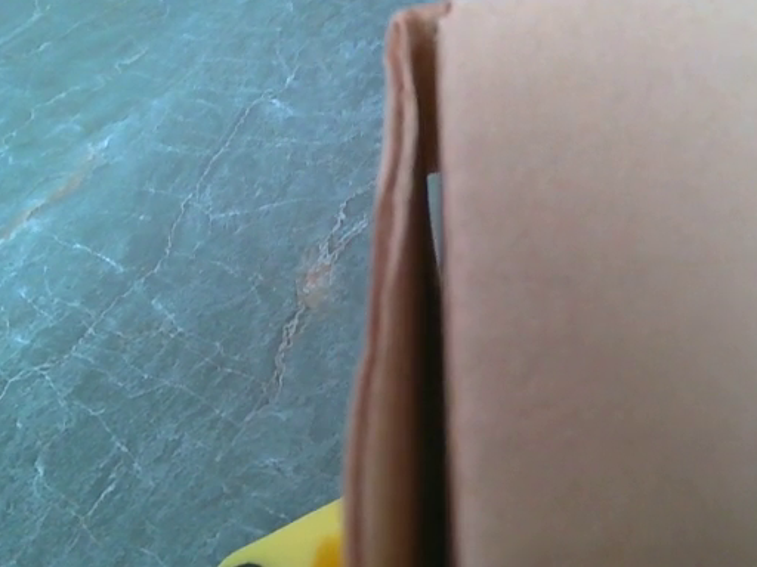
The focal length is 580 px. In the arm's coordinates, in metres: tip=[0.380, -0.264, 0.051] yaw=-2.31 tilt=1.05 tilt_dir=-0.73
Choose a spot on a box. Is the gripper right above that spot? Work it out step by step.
Box: pixel (680, 316)
Spot straight below the gripper: (465, 549)
Offset right in the image ~ 0.027 m
Offset up in the image ~ 0.009 m
Image right, in the arm's axes = (cos(yaw), sin(yaw)) = (cos(-2.31), sin(-2.31)) = (-0.674, -0.739)
Image up, in the arm's axes = (-sin(yaw), cos(yaw)) = (0.739, -0.674)
Move = offset right * image right + offset up * image up = 0.027 * (-0.674, -0.739) + 0.009 * (0.739, -0.674) = (-0.012, -0.026) m
Target = tip + move = (0.380, -0.264) + (-0.012, -0.026) = (0.368, -0.290) m
Length of the move = sqrt((-0.012)**2 + (-0.026)**2) = 0.029 m
Lined up (within 0.02 m)? 0.029 >= 0.02, so no
